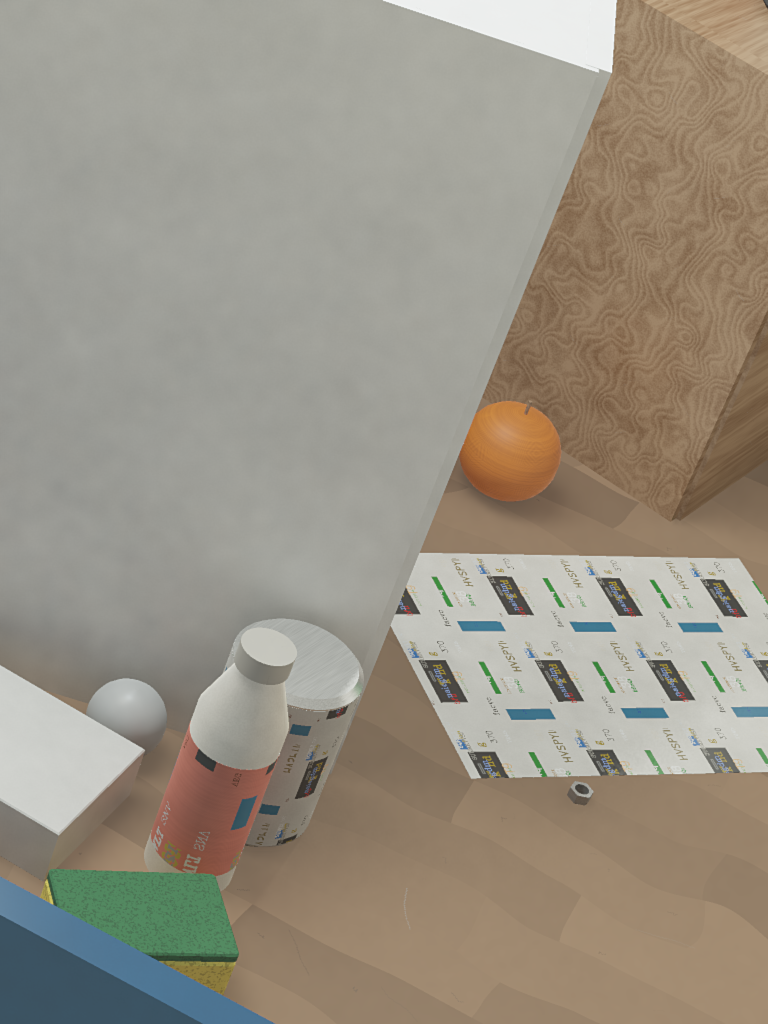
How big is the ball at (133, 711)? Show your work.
Physical size ≈ 4.3 cm
Endpoints: (100, 688), (163, 732)
Size in pixels = √((163 - 100)² + (732 - 688)²) = 77 px
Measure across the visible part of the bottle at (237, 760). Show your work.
Physical size ≈ 4.9 cm
Endpoints: (184, 740), (271, 773)
Size in pixels = √((271 - 184)² + (773 - 740)²) = 93 px
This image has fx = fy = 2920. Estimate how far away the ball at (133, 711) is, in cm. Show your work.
Depth = focal length × physical size / size in pixels = 2920 × 4.3 / 77 = 163.1 cm
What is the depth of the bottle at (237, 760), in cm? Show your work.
Depth = focal length × physical size / size in pixels = 2920 × 4.9 / 93 = 153.8 cm
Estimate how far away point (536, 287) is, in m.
2.01
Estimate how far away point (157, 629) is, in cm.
163.3
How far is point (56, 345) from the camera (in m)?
1.54
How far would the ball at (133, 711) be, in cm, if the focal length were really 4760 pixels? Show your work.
Depth = focal length × physical size / size in pixels = 4760 × 4.3 / 77 = 265.8 cm
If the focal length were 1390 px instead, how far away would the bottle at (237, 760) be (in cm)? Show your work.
Depth = focal length × physical size / size in pixels = 1390 × 4.9 / 93 = 73.2 cm
